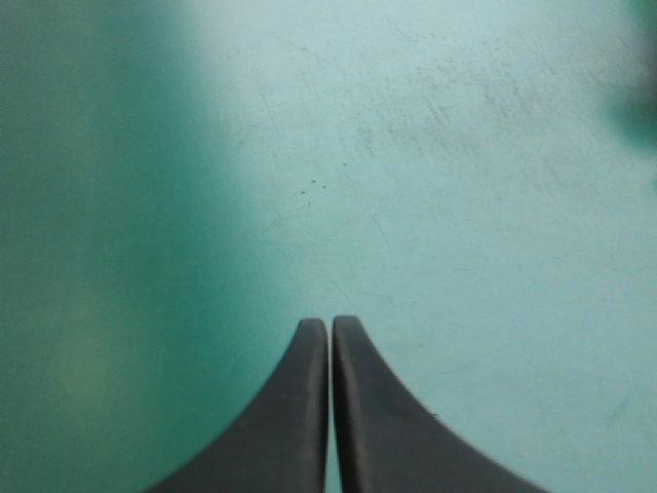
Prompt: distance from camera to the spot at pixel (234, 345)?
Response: 31.2 cm

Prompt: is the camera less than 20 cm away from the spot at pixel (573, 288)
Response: no

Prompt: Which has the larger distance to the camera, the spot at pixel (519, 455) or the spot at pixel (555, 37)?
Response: the spot at pixel (555, 37)

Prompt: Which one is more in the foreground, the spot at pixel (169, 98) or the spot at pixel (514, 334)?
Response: the spot at pixel (514, 334)

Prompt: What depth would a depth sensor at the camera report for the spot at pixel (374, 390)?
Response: 8.4 cm

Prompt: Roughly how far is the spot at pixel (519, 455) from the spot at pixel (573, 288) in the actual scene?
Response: 11.3 cm

